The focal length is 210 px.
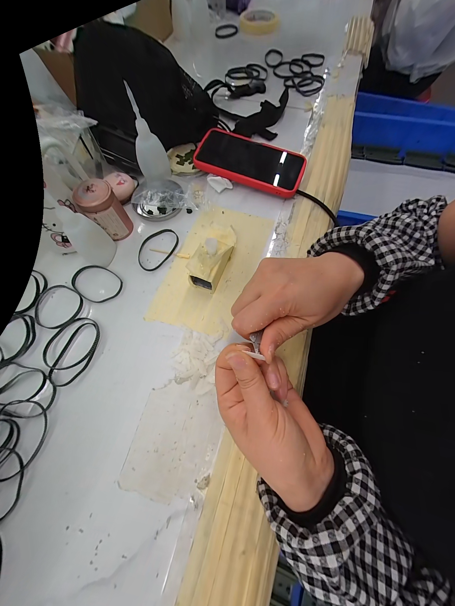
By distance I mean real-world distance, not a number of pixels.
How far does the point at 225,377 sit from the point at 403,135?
82.3 cm

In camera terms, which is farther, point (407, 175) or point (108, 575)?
point (407, 175)

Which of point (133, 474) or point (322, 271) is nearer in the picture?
point (322, 271)

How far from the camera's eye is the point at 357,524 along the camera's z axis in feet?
0.438

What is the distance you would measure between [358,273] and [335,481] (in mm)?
172

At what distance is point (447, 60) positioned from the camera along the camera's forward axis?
31.71 inches

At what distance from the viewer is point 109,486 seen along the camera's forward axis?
19.8 cm

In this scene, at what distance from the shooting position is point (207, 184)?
33.2 centimetres

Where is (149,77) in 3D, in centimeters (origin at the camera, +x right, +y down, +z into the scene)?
(-10.9, -31.6, 29.0)

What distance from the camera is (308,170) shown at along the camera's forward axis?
33.5 cm

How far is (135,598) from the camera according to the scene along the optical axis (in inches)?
6.75

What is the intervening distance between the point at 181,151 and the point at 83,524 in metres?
0.506

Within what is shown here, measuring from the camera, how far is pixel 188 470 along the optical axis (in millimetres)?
202

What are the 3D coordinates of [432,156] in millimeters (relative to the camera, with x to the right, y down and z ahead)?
(565, -405, 571)

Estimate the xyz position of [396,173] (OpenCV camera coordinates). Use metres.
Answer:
(0.454, -0.349, 0.558)

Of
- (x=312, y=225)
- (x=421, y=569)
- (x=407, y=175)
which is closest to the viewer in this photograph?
(x=421, y=569)

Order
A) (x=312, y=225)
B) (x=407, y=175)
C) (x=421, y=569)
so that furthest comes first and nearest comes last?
(x=407, y=175) > (x=312, y=225) > (x=421, y=569)

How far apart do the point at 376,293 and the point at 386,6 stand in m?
1.532

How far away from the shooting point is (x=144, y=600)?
0.560ft

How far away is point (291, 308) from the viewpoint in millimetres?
164

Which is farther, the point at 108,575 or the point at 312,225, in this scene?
the point at 312,225

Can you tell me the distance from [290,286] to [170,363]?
161mm

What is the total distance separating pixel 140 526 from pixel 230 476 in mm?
90
